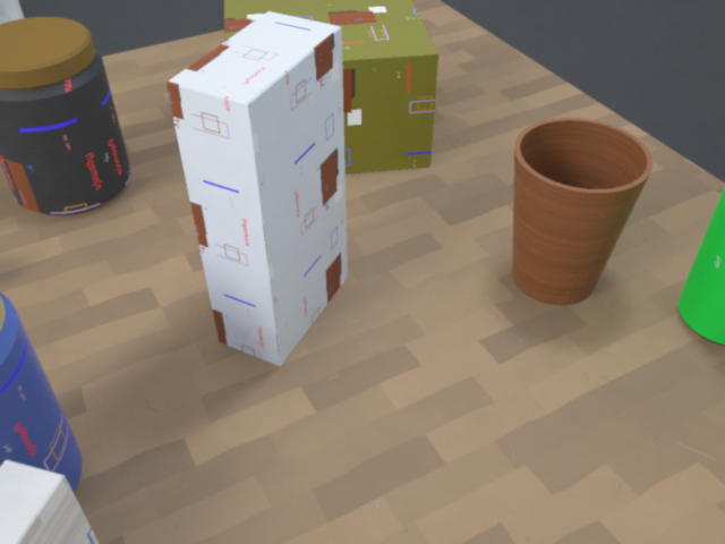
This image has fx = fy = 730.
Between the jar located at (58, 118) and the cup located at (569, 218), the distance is 32.2 centimeters.
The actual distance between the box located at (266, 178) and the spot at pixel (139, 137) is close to 30.2 centimeters.
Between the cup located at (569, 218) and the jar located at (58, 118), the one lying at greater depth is the jar.
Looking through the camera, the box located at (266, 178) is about 33.5 centimeters away.
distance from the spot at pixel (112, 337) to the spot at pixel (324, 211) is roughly 14.9 centimeters
